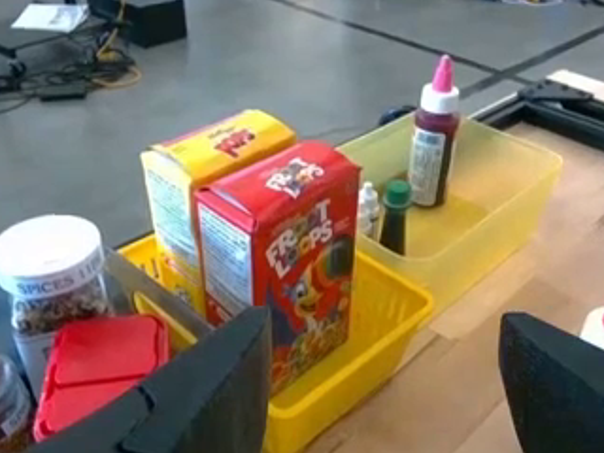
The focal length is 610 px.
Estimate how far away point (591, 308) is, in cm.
40.8
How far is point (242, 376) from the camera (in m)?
0.084
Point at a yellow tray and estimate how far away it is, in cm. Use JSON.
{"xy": [391, 304], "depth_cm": 34.0}
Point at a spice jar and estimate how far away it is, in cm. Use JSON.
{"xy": [48, 251], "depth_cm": 25.4}
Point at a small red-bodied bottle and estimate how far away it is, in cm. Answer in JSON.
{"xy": [436, 116], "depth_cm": 45.3}
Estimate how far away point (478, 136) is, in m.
0.482
